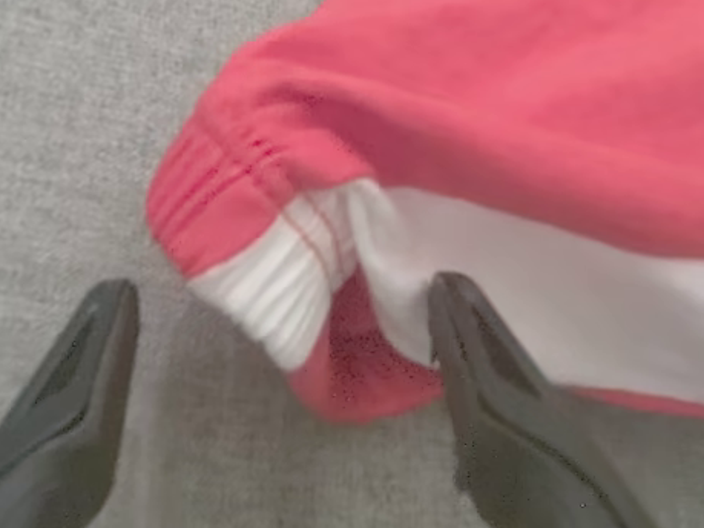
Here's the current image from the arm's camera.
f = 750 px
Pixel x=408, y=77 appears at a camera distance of 0.123m.
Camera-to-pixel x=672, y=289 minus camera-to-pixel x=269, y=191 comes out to 0.025m.
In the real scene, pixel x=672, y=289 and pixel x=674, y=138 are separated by 0.032m, point to point.
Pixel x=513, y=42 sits 0.138m from the camera.
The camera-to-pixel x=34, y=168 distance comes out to 0.123m.
